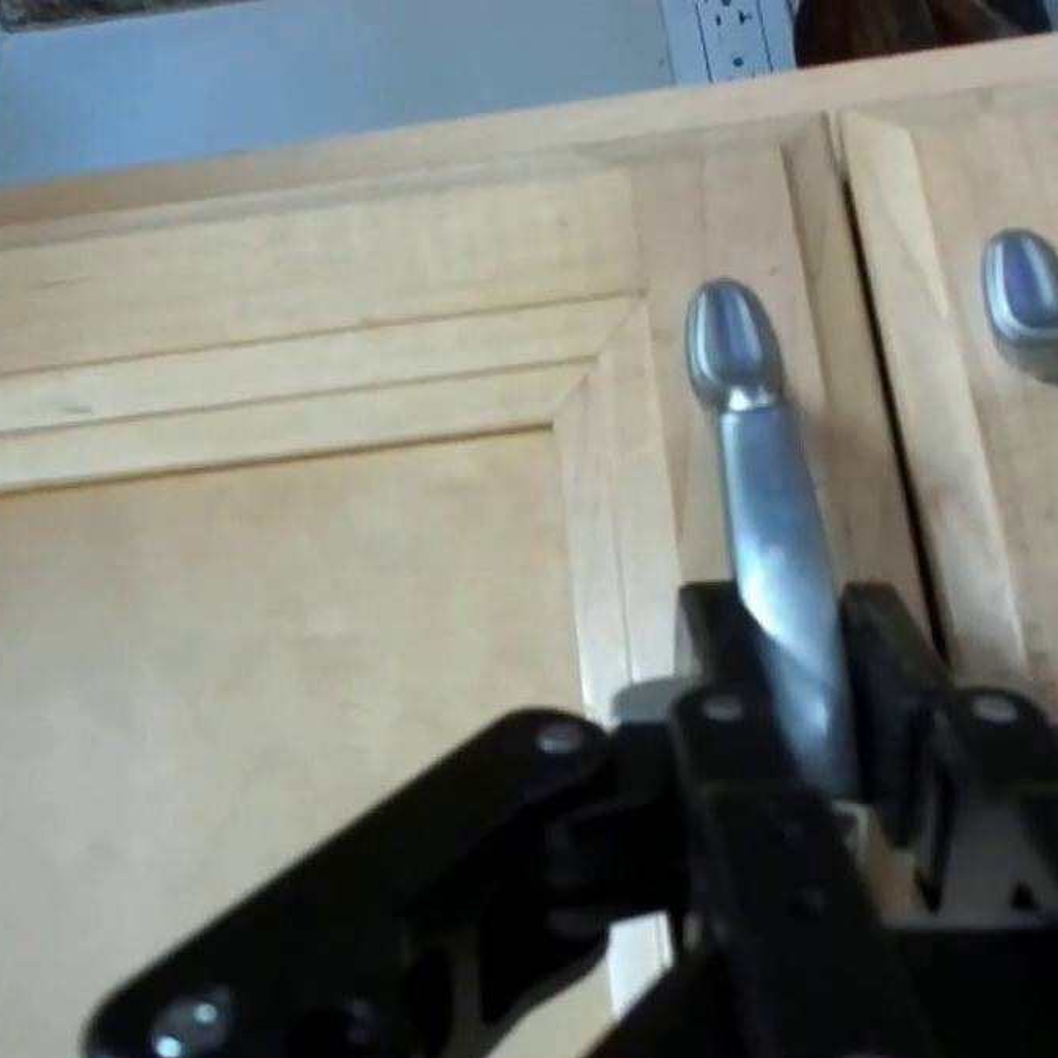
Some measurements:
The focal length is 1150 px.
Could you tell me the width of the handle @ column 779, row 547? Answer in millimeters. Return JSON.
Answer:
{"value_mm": 14}
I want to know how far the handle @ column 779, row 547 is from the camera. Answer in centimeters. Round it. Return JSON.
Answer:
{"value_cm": 17}
